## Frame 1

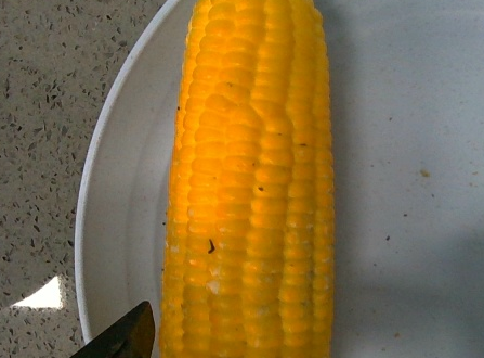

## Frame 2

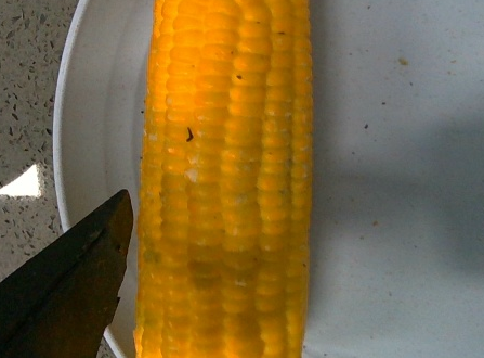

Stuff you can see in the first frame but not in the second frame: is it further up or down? up
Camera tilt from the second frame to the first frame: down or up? up
